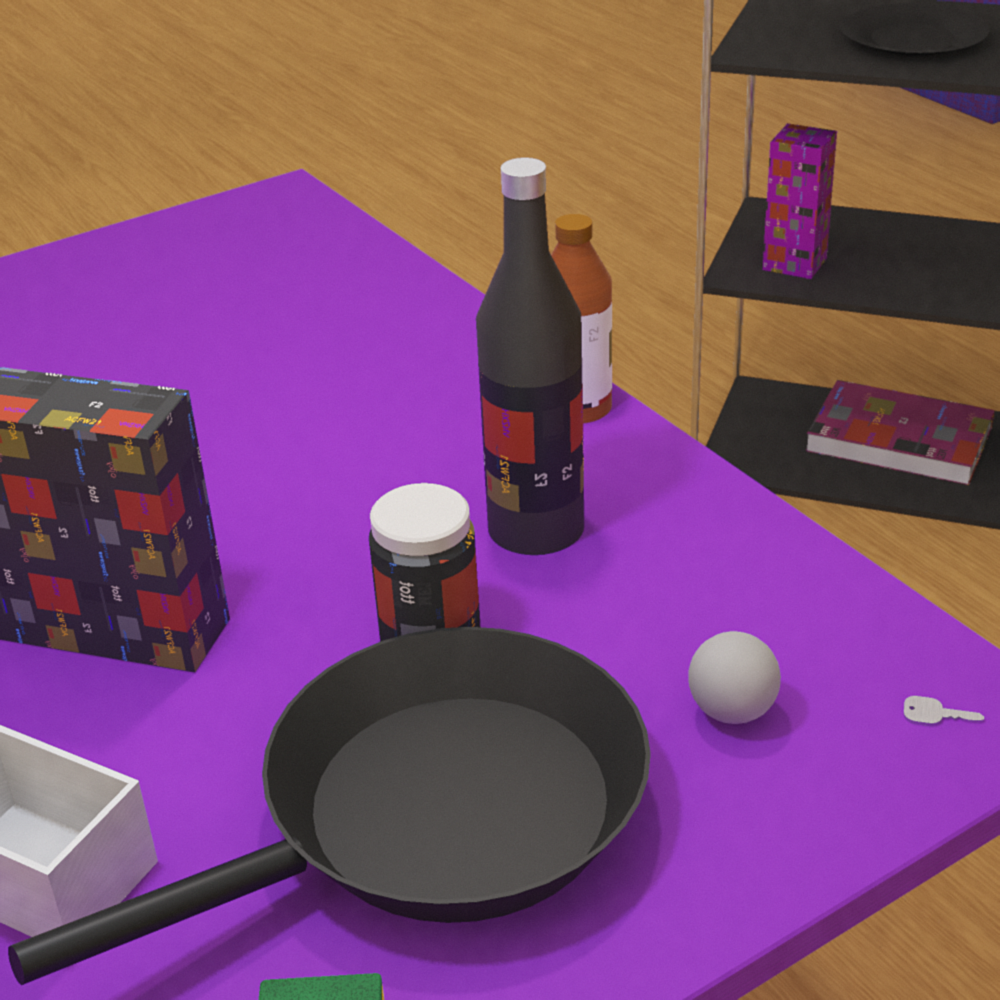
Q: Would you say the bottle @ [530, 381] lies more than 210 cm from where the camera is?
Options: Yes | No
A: No
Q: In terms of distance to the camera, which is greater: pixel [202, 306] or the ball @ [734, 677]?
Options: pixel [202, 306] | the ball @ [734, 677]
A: pixel [202, 306]
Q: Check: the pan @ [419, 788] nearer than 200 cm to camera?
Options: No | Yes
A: Yes
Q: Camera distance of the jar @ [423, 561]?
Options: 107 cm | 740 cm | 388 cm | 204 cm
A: 107 cm
